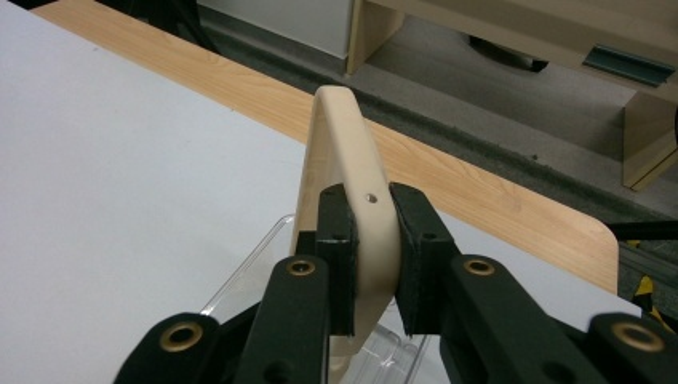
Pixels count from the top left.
[request] For the point at (307, 290) and the point at (58, 156), whose distance to the camera is larger?
[reply] The point at (58, 156)
[request] Estimate how far the point at (239, 26) lies from the point at (402, 90) in the physical scene.
[reply] Approx. 0.839m
[request] distance from camera to the point at (627, 77)?
[reply] Approx. 1.022m
[request] How far does the point at (239, 26) lie from the point of view of this shot?
[reply] Approx. 1.648m
[request] As seen in the photo, which lies farther from the camera: the point at (402, 90) or the point at (51, 21)?
[reply] The point at (402, 90)
